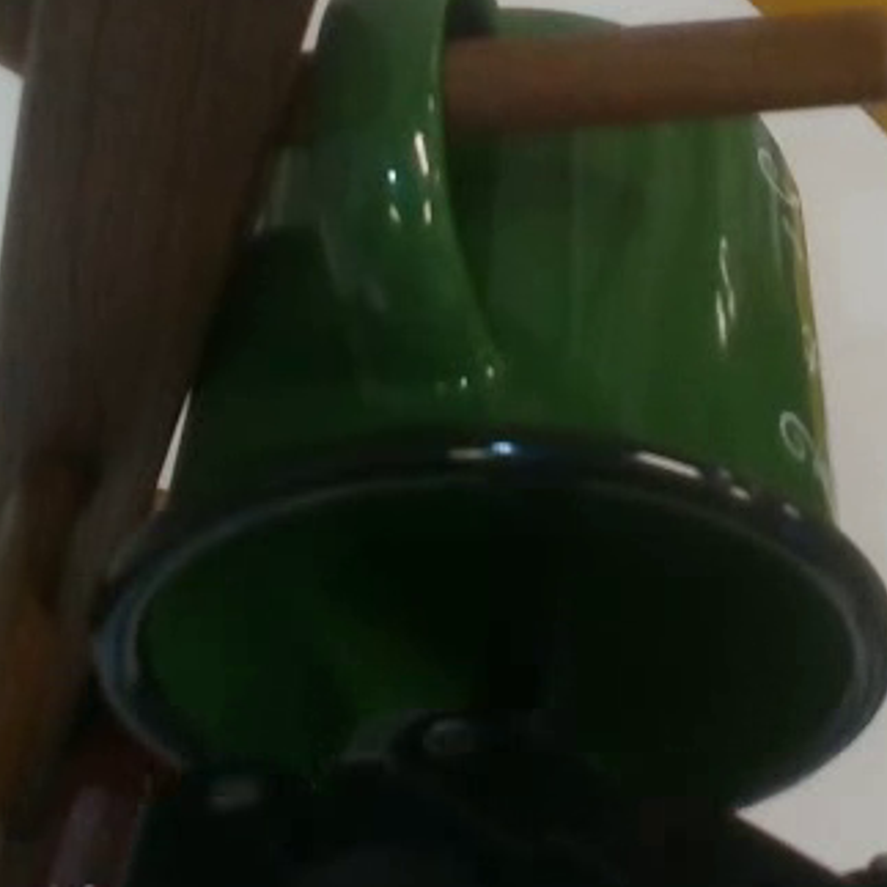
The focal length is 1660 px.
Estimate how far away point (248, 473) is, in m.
0.17
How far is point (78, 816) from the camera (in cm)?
27.9
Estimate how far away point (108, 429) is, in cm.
19.8
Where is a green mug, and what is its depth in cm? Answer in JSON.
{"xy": [501, 462], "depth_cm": 15.9}
